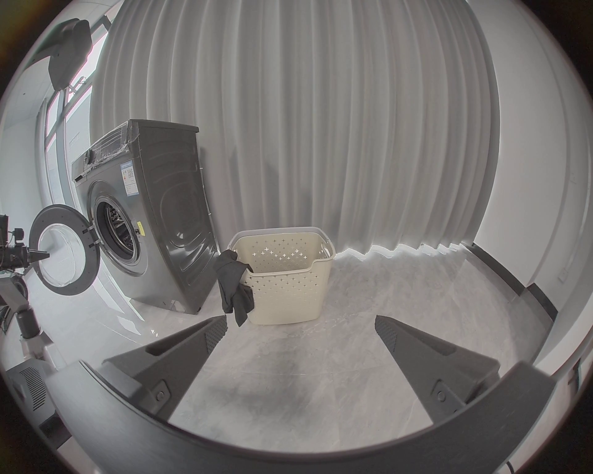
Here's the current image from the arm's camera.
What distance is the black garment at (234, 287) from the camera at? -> Close to 438 millimetres.
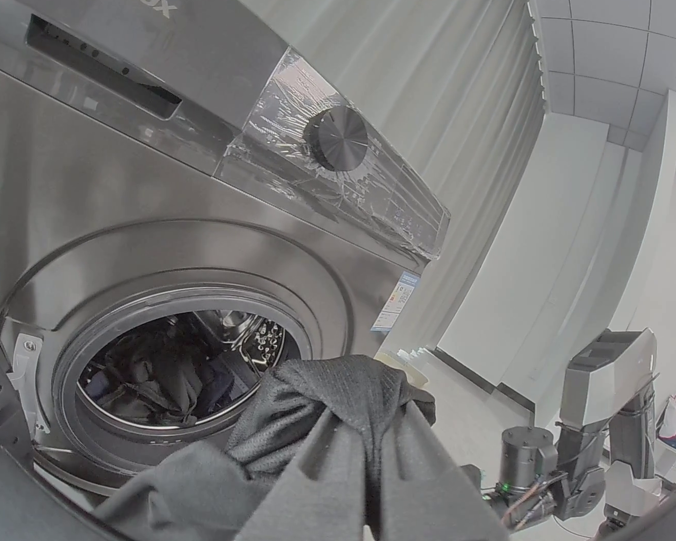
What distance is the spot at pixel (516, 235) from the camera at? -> Close to 2158 millimetres.
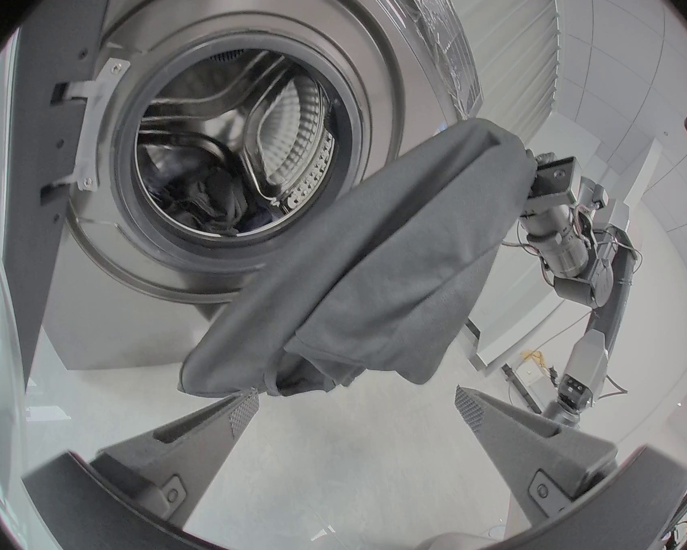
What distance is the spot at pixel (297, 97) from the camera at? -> Close to 419 millimetres.
